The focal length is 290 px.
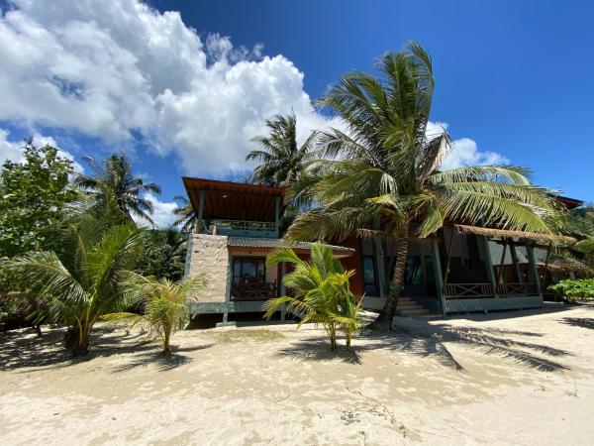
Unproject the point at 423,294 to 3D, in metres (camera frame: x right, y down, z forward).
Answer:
(6.49, 3.69, 14.79)

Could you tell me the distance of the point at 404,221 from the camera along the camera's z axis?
322 inches

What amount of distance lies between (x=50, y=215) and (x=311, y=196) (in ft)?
22.8

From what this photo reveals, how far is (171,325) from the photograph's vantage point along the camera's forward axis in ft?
20.1

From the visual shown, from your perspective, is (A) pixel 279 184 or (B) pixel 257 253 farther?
(A) pixel 279 184

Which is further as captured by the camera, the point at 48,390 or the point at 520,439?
the point at 48,390

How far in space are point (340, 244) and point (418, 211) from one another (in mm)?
7230

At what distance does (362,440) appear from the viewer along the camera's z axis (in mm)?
2930

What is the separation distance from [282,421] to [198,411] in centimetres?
109

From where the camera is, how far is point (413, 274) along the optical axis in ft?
49.6

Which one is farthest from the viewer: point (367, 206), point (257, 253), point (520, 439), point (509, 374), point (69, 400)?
point (257, 253)

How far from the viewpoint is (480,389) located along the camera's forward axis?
169 inches

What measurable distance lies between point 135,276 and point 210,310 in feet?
14.8

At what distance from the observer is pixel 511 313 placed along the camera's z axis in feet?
41.5

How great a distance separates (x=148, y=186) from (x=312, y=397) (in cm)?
2505

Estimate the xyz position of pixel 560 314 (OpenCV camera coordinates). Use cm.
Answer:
(1086, 377, 1184)

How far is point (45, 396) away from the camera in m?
4.22

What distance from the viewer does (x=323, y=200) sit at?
799cm

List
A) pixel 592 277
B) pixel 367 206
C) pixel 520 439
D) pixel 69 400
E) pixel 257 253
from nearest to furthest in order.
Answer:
pixel 520 439
pixel 69 400
pixel 367 206
pixel 257 253
pixel 592 277

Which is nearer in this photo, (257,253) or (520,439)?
(520,439)

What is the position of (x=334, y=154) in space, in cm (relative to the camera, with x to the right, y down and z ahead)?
(121, -225, 941)

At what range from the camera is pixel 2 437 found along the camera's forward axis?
312 centimetres

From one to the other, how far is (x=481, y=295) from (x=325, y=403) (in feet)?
40.0
